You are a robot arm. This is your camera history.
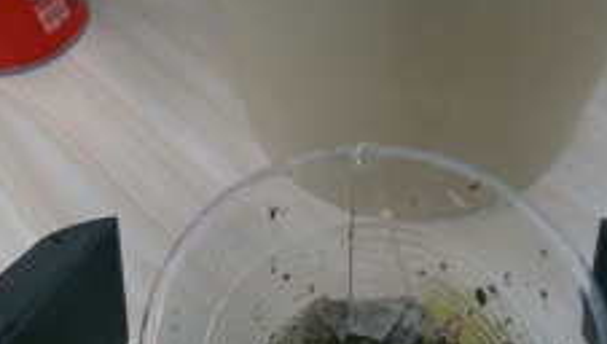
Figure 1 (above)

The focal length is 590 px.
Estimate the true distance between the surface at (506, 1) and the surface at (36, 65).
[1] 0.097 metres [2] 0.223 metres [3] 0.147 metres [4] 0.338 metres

2

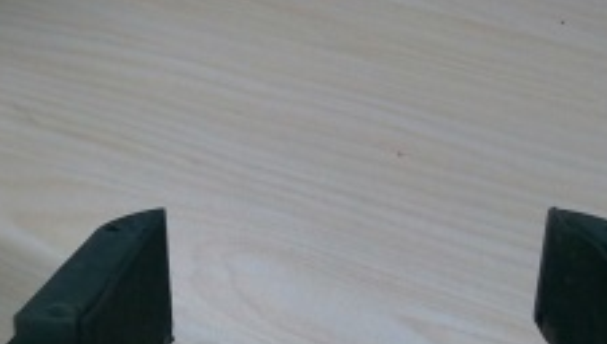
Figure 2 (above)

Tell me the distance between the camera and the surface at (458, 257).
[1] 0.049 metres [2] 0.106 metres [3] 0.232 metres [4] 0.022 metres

3

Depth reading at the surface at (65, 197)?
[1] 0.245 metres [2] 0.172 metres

1

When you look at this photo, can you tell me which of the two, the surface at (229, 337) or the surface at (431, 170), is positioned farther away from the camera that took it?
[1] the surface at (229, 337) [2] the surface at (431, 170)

2

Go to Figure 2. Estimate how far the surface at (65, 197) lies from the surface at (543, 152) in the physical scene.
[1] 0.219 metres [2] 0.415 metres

1

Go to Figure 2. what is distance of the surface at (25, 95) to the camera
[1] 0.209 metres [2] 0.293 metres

2

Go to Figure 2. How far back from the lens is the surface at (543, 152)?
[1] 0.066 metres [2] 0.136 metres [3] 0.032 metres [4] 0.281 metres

4

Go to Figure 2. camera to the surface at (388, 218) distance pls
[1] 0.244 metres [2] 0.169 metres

1

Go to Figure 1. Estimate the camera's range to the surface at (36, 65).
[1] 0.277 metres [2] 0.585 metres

1

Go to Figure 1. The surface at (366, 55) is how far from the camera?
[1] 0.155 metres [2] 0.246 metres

1

